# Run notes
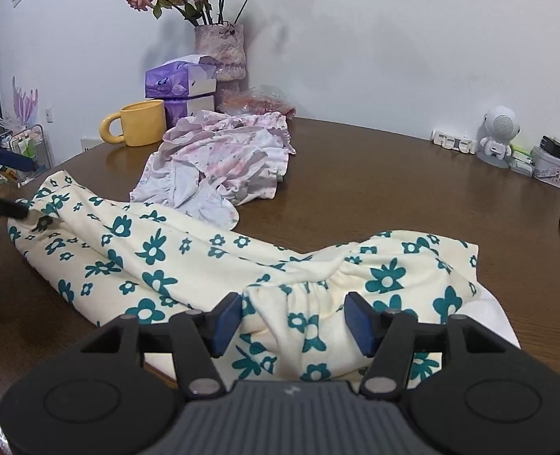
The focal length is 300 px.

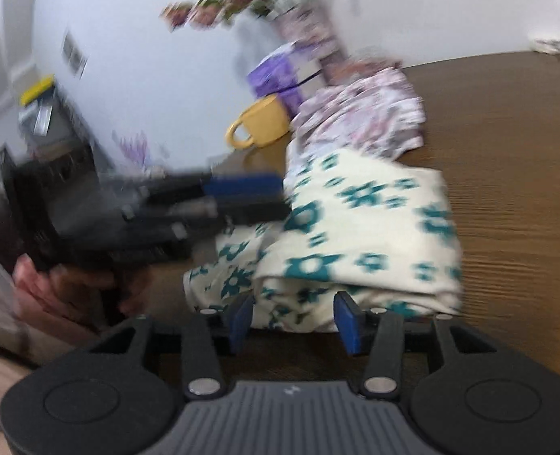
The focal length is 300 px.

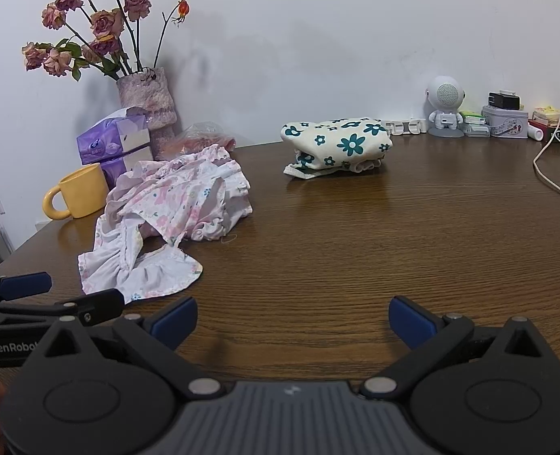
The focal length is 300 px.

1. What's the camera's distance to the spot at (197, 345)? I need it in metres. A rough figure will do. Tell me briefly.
Around 0.19 m.
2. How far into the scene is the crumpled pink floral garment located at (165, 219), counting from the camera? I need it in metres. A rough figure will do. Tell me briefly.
Around 0.31 m.
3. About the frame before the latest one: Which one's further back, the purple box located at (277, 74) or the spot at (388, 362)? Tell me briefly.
The purple box located at (277, 74), I'd say.
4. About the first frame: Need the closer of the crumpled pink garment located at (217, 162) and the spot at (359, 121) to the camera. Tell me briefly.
the crumpled pink garment located at (217, 162)
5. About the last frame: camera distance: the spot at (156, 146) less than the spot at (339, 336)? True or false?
False
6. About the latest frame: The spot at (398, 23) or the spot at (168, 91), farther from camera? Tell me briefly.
That's the spot at (168, 91).
